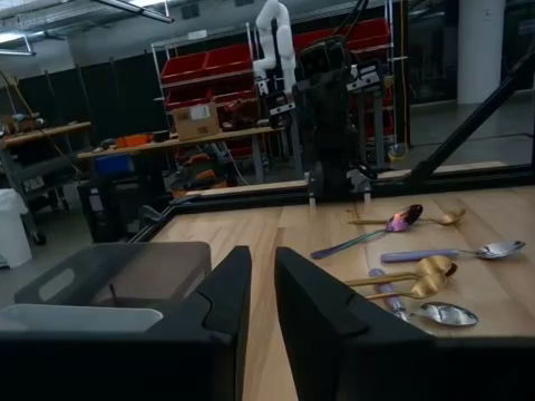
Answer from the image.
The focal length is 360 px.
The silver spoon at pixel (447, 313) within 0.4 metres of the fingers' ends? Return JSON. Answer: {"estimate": true}
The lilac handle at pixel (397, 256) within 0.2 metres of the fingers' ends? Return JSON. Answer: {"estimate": false}
